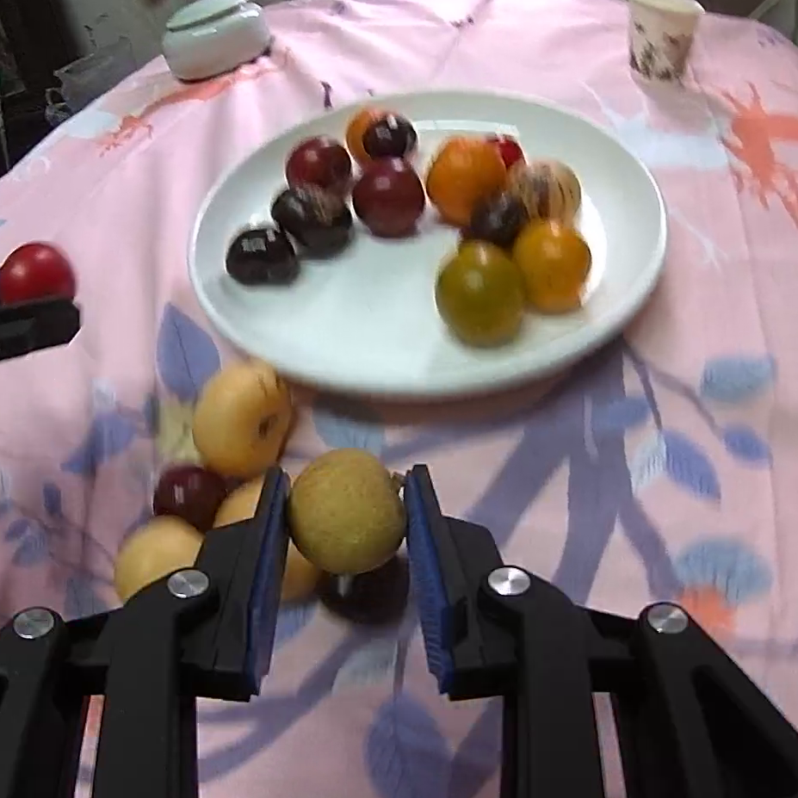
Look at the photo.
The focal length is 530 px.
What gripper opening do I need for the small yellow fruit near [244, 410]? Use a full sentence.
The physical width of the small yellow fruit near [244, 410] comes out to 1.5 inches.
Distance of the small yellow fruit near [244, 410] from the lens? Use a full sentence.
The range from the camera to the small yellow fruit near [244, 410] is 7.8 inches.
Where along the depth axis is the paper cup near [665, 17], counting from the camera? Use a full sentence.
In this image, the depth of the paper cup near [665, 17] is roughly 12.3 inches.
